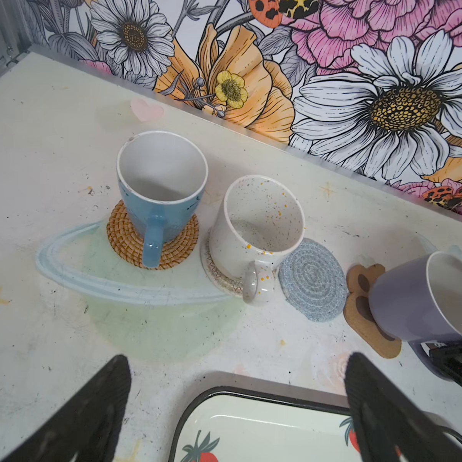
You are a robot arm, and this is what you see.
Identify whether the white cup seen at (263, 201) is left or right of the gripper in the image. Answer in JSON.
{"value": "right"}
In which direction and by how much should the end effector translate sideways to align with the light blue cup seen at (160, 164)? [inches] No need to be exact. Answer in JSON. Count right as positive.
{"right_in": -3}
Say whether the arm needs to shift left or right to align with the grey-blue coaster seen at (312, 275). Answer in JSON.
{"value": "right"}
